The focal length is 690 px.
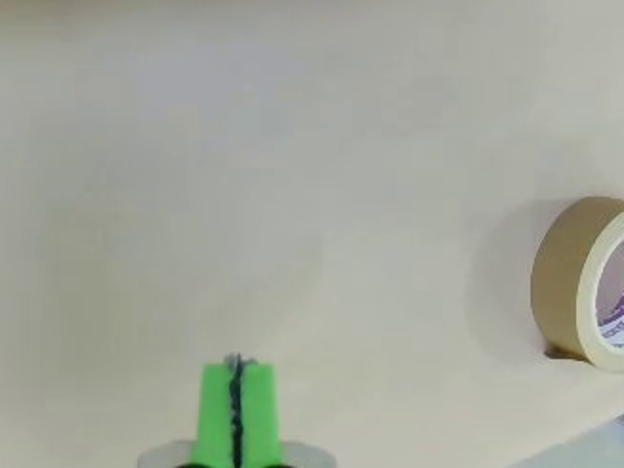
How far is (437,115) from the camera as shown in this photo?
0.398 m

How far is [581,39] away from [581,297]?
0.556 ft

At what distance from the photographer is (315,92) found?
373 mm

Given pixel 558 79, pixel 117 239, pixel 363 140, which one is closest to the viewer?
pixel 117 239

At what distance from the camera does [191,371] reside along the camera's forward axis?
37.6 cm

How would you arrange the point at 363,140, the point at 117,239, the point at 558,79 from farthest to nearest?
1. the point at 558,79
2. the point at 363,140
3. the point at 117,239

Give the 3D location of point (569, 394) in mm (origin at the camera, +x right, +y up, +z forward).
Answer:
(191, -116, 466)

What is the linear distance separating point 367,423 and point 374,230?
12.2 centimetres

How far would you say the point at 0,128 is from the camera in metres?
0.323

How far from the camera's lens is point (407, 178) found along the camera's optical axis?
1.306 ft

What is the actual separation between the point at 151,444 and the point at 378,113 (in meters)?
0.231

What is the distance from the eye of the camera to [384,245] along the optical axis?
15.75 inches

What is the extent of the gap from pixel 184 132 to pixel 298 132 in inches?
2.50

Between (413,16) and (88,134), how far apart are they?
0.648 ft

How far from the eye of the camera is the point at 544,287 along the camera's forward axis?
1.395 ft

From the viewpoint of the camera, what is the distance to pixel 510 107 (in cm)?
41.3

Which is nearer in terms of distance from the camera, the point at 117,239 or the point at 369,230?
the point at 117,239

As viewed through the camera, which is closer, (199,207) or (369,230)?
(199,207)

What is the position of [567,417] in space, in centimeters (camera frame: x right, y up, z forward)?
(19.2, -13.4, 46.9)

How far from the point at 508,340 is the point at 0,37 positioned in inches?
14.20

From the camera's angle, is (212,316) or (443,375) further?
(443,375)

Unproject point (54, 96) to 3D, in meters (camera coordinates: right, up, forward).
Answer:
(-0.132, 0.072, 0.329)

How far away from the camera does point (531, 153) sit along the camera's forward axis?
0.423 meters
